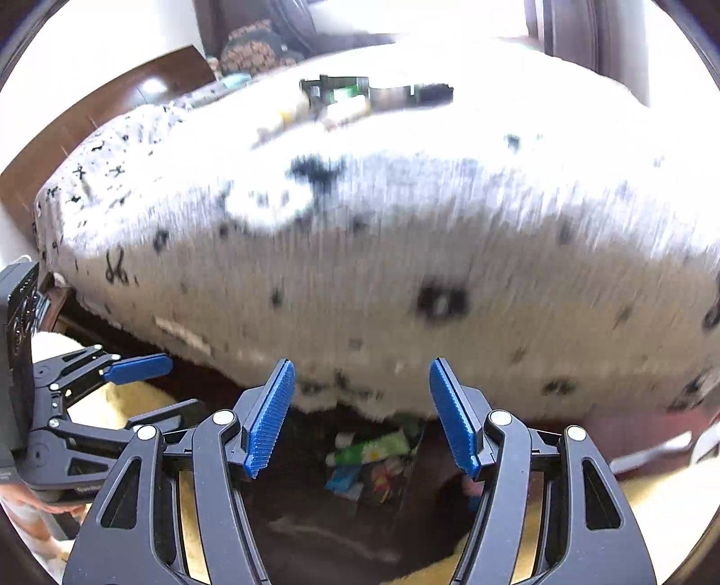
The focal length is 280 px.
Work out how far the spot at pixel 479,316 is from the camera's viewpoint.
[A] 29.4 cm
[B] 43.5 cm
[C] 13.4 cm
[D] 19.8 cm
[C]
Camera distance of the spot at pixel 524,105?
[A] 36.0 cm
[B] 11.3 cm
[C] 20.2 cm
[C]
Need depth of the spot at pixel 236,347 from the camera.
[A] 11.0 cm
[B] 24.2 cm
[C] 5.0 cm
[B]
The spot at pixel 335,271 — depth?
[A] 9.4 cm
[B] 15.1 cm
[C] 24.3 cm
[B]
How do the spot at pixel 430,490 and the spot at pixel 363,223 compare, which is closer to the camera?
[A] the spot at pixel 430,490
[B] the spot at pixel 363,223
[B]
